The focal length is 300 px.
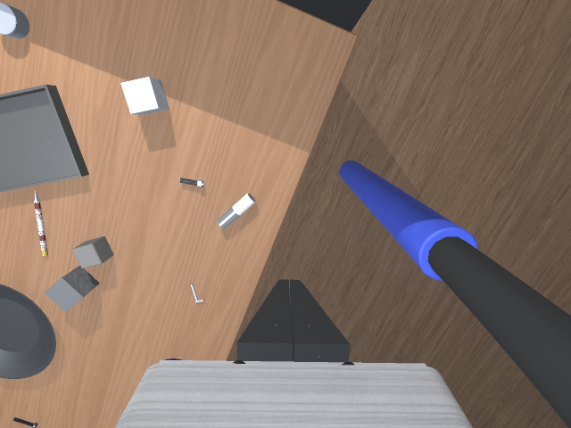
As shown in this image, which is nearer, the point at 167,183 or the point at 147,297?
the point at 167,183

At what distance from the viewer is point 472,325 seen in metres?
1.455

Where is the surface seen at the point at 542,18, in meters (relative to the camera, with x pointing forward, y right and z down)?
(1.079, 0.908, -0.693)

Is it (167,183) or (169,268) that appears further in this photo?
(169,268)

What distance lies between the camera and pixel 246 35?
403mm

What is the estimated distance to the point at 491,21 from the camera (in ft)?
3.560

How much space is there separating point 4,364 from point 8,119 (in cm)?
44.0

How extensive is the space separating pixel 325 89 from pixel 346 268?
107.0 centimetres

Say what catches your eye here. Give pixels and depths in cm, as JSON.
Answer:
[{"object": "battery", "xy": [235, 210], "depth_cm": 45.6}, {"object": "bolt", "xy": [192, 182], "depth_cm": 45.4}, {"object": "block", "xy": [144, 95], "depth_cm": 39.1}, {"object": "hex key", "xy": [195, 295], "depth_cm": 51.6}, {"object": "cylinder", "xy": [12, 21], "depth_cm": 38.4}, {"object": "cube", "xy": [93, 252], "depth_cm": 46.2}]

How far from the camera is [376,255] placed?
135.8 cm

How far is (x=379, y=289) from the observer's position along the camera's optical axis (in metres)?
1.407

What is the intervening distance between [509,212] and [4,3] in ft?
5.288

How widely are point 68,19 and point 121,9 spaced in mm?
74

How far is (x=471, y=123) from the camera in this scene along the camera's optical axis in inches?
46.72

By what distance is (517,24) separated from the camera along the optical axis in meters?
1.086

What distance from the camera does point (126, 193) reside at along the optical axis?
0.470 meters

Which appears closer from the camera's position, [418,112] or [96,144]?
[96,144]

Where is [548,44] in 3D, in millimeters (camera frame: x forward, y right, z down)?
(1102, 950, -615)
